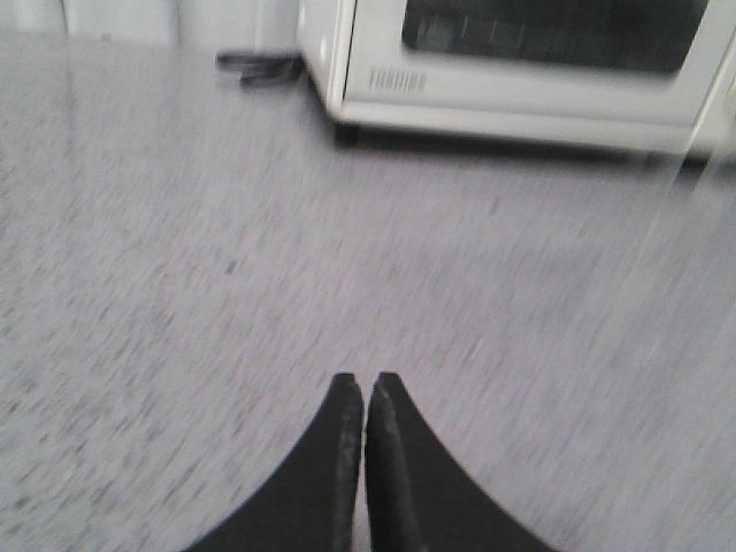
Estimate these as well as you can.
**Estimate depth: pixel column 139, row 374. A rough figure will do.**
Around 20 centimetres.

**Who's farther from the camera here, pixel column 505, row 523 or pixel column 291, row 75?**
Pixel column 291, row 75.

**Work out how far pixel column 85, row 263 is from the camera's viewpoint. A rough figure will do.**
Around 25 centimetres.

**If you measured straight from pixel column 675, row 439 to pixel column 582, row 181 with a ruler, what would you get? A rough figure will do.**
Around 26 centimetres.

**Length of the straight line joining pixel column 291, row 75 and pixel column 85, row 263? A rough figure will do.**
Around 34 centimetres.

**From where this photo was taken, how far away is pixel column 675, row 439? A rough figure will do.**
Around 22 centimetres.

